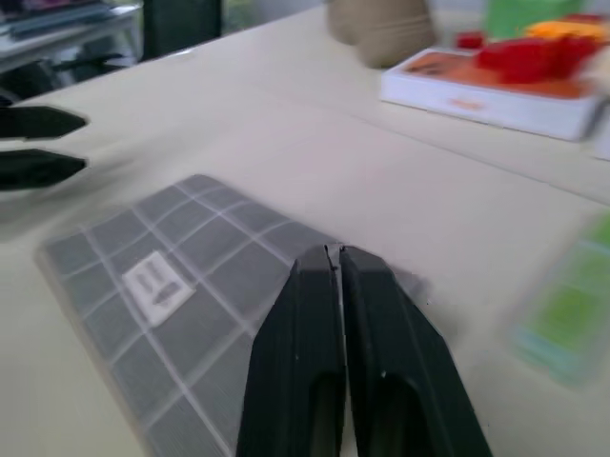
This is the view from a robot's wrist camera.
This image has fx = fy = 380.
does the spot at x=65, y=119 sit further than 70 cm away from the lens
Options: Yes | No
No
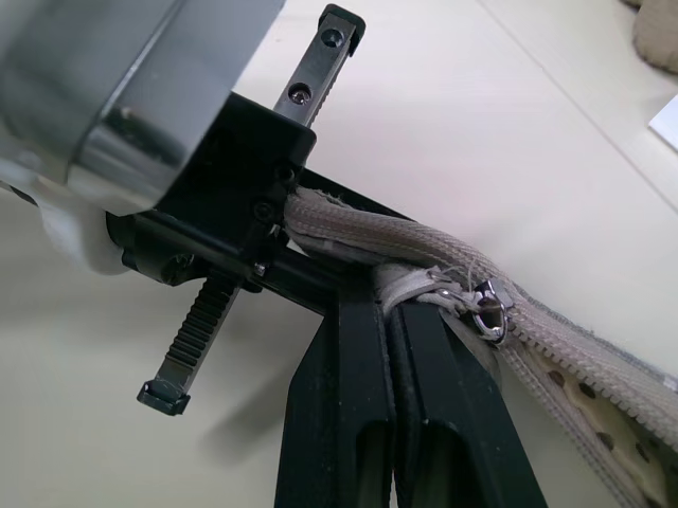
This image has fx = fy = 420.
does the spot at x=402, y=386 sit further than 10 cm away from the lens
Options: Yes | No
No
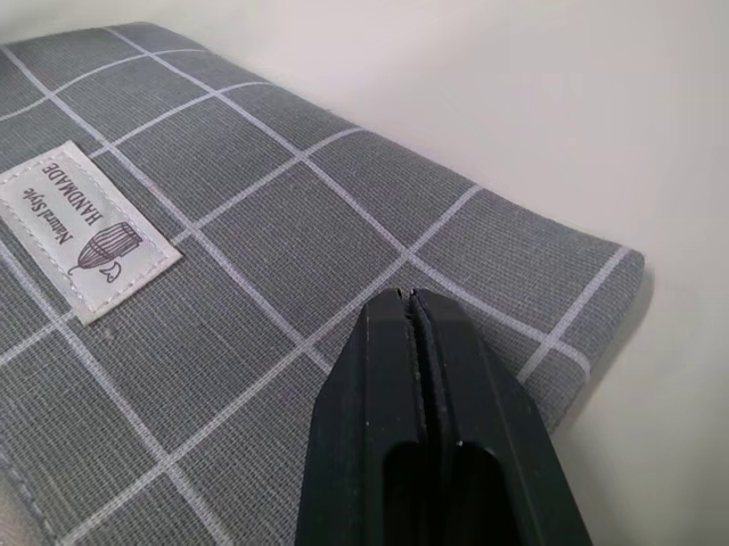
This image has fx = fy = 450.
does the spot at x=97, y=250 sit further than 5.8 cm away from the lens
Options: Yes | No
Yes
